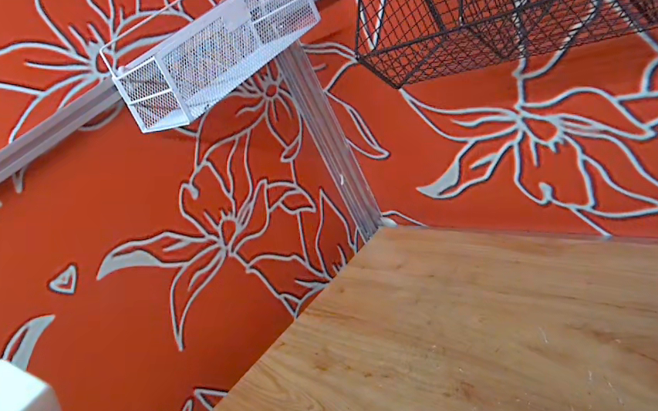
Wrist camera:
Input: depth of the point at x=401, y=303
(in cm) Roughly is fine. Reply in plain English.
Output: From the viewpoint of this photo, the point at x=401, y=303 is 76 centimetres away.
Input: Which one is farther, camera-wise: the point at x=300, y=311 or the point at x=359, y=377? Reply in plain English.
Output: Between the point at x=300, y=311 and the point at x=359, y=377, the greater distance from the camera belongs to the point at x=300, y=311.
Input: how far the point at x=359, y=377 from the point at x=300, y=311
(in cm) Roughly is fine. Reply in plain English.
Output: The actual distance between the point at x=359, y=377 and the point at x=300, y=311 is close to 25 centimetres.
